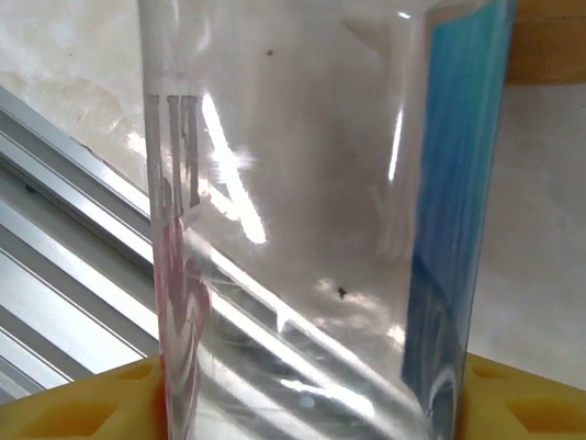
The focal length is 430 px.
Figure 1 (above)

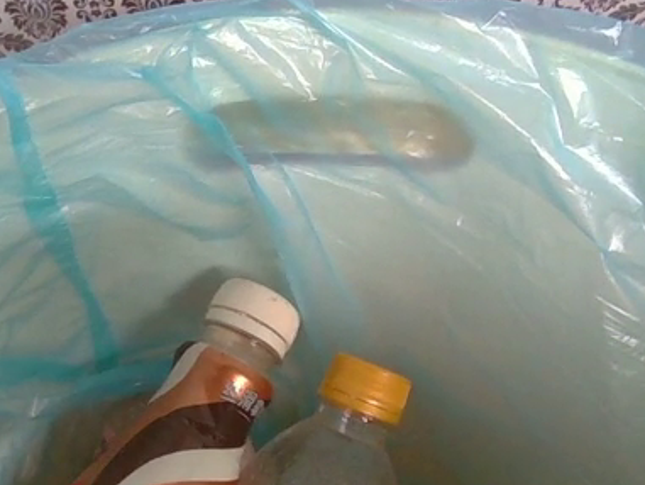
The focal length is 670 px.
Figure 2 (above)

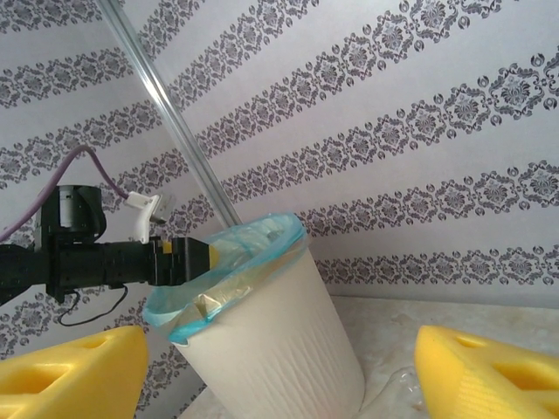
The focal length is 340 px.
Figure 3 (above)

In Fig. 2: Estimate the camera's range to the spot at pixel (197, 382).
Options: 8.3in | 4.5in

8.3in

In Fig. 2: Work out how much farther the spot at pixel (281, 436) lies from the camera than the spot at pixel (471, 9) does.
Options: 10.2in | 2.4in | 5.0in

2.4in

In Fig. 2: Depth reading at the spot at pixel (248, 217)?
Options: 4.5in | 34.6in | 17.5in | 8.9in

8.9in

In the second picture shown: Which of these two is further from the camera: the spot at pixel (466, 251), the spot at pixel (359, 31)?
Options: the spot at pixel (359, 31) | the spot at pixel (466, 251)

the spot at pixel (466, 251)

